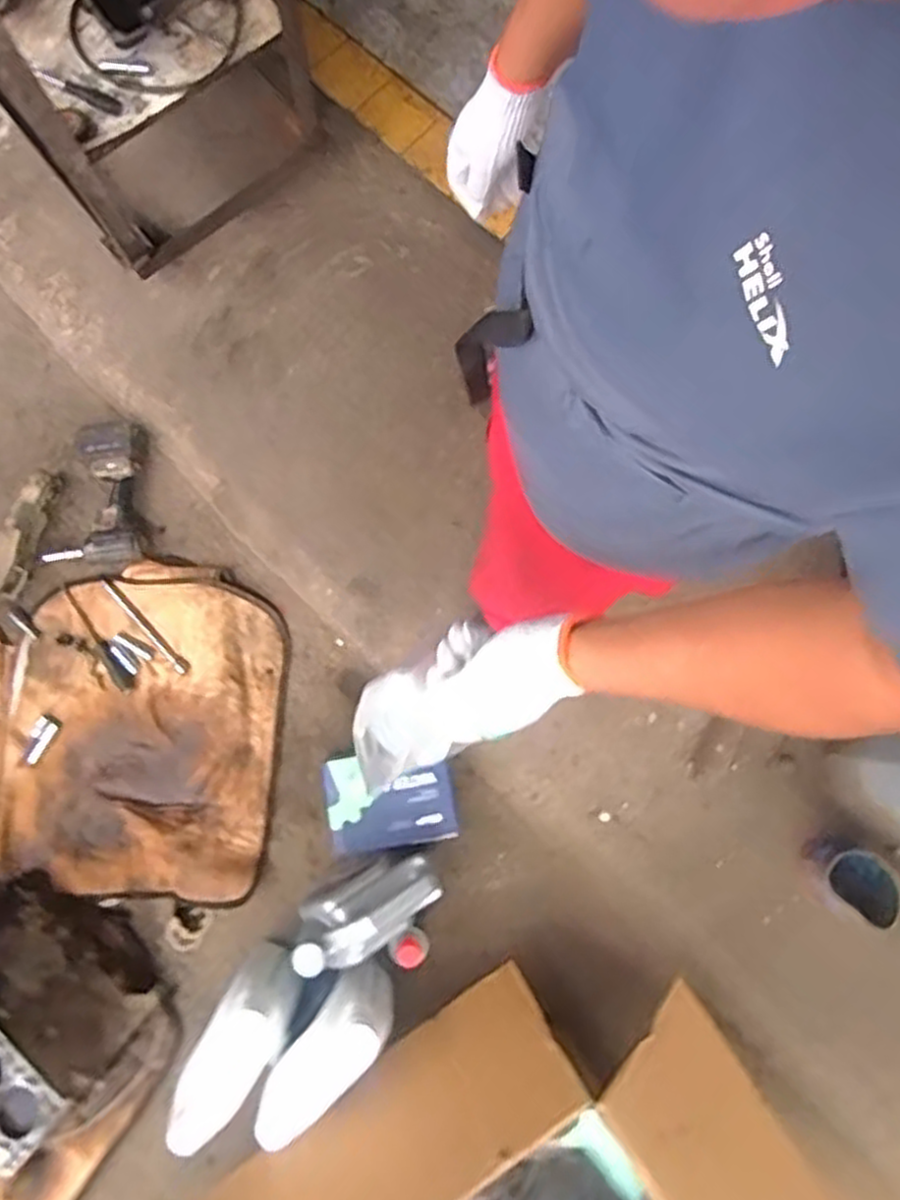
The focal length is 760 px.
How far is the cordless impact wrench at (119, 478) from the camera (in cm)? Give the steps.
Edges: (117, 418), (117, 568)
Actual span parallel to the image plane ≈ 29.4 cm
Apparent span = 568 - 418 = 150 px
Depth = focal length × actual span / apparent span = 760 × 29.4 / 150 = 149.0 cm
